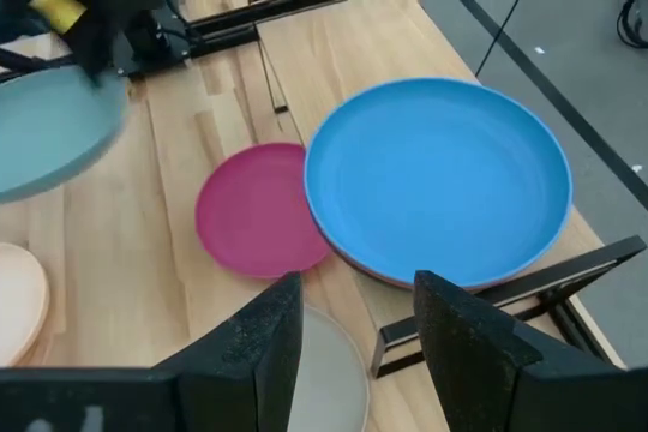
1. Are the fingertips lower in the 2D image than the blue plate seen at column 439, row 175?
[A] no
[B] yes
B
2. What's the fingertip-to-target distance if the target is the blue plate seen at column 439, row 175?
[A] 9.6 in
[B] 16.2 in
A
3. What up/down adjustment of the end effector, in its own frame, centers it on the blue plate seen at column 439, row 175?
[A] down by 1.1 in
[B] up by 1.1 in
A
